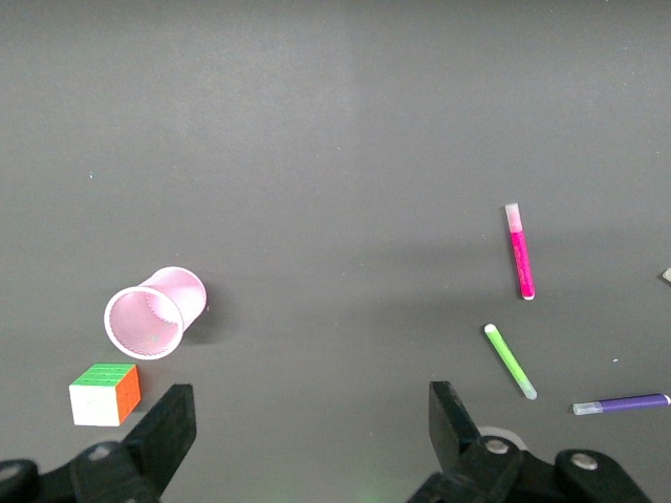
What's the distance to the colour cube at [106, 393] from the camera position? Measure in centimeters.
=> roughly 52.9 cm
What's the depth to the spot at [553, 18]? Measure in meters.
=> roughly 0.465 m
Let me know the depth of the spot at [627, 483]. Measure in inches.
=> roughly 3.5 in
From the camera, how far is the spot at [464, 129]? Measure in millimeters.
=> roughly 496 mm
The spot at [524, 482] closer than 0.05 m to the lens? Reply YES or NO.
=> NO
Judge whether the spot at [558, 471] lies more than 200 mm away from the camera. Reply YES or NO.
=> NO
